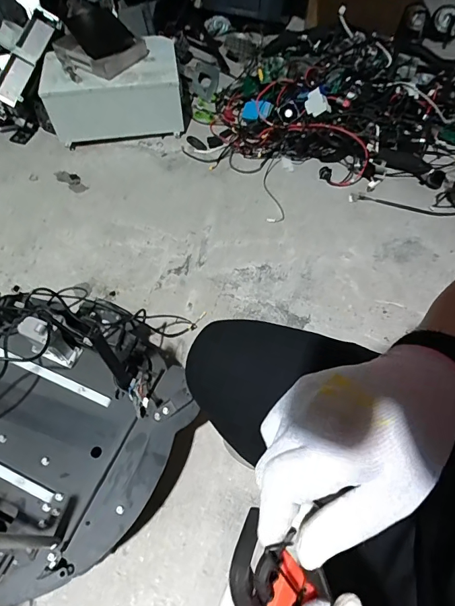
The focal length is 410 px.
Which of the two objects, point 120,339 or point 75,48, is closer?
point 120,339

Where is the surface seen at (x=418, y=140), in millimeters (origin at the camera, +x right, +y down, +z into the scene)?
(602, -513, 1257)

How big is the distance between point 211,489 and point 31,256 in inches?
32.13

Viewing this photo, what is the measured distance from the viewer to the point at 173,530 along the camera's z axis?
2.748 ft

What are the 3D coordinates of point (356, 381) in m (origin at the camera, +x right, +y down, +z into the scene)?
(0.078, 0.048, 0.247)

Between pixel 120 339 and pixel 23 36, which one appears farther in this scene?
pixel 23 36

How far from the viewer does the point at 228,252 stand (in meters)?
1.165

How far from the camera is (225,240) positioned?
1175 mm

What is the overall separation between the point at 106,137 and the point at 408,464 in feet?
4.554

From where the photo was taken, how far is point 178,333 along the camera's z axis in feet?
3.436

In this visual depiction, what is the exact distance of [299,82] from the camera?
1206mm

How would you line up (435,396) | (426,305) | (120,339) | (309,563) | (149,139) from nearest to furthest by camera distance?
1. (309,563)
2. (435,396)
3. (120,339)
4. (426,305)
5. (149,139)

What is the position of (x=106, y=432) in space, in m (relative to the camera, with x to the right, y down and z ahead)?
(-0.230, 0.245, 0.782)

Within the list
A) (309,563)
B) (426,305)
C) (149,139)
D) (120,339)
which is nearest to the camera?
(309,563)

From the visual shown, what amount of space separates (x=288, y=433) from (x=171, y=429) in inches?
22.84

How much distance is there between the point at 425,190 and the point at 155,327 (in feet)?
2.963

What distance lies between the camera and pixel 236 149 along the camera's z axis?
1.305 m

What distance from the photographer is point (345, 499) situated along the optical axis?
217 mm

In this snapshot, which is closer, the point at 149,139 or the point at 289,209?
the point at 289,209

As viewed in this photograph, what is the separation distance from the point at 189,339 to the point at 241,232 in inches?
14.16

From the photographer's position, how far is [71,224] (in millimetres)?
1231

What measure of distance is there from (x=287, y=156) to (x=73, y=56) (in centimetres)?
71.8

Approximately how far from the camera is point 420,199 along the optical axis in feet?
3.967
